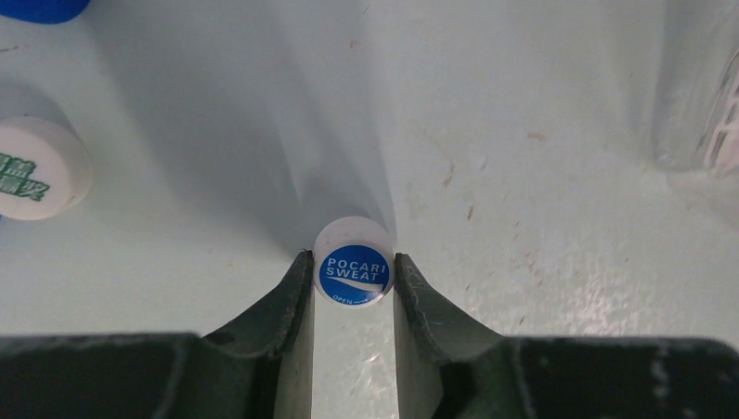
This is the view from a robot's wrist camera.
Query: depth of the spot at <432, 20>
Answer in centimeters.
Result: Approximately 13.0 centimeters.
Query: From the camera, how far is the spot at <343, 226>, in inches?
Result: Approximately 5.6 inches.
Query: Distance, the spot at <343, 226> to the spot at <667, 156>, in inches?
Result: Approximately 5.3 inches.
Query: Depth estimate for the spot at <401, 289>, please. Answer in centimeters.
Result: Approximately 11.3 centimeters.
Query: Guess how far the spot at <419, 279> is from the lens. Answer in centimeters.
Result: Approximately 11.4 centimeters.
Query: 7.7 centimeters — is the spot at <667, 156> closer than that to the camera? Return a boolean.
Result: False
